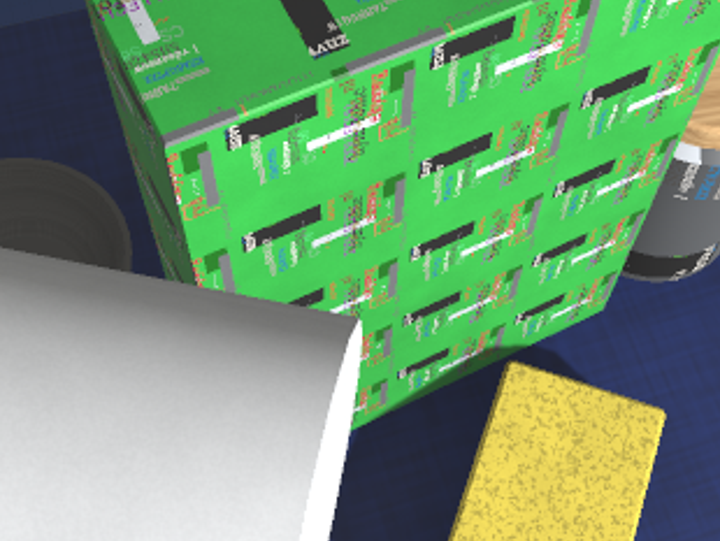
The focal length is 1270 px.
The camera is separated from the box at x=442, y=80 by 342 mm.
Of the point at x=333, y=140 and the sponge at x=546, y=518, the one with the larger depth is the sponge at x=546, y=518.
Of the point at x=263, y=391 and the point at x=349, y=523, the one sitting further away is the point at x=349, y=523.
